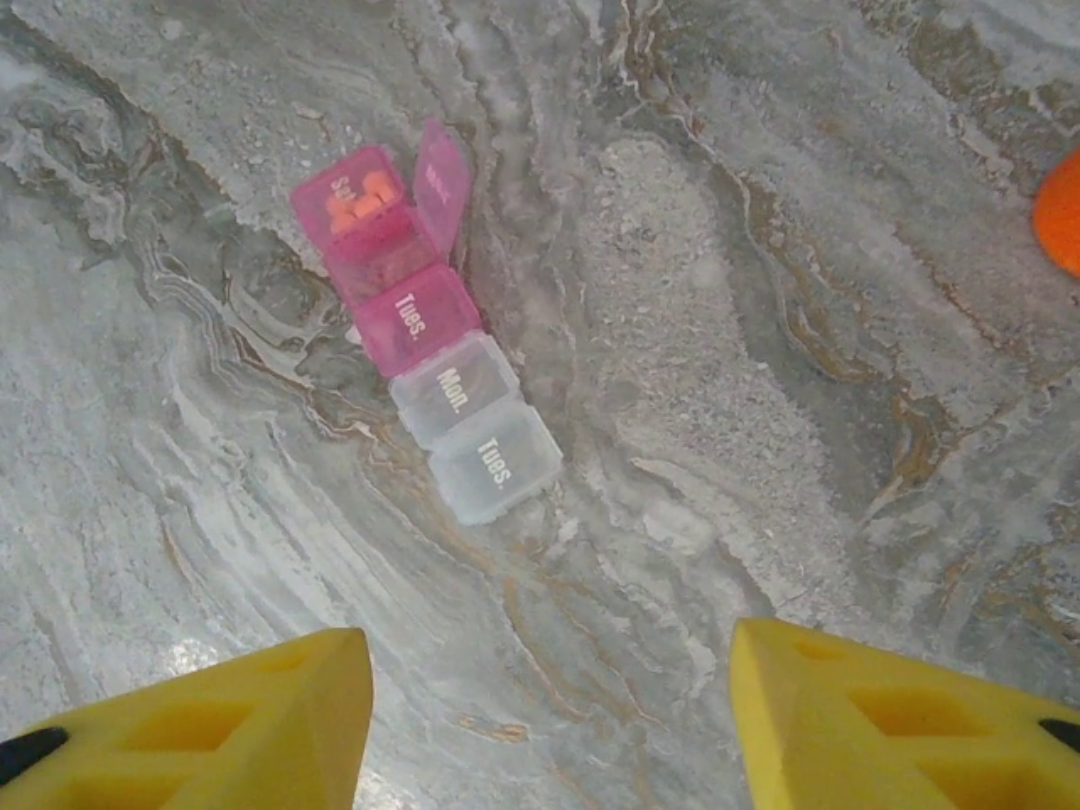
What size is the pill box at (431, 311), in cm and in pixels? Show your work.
Physical size ≈ 4.1 cm
Edge pixels: (365, 348), (468, 292)
Size in pixels = √((468 − 365)² + (348 − 292)²) = 117 px
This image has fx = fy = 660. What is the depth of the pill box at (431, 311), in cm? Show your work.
Depth = focal length × physical size ÷ size in pixels = 660 × 4.1 ÷ 117 = 23.1 cm
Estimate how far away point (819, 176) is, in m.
0.245
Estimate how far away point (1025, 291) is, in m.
0.228
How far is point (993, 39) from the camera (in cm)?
24.6
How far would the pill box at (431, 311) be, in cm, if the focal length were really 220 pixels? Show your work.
Depth = focal length × physical size ÷ size in pixels = 220 × 4.1 ÷ 117 = 7.7 cm
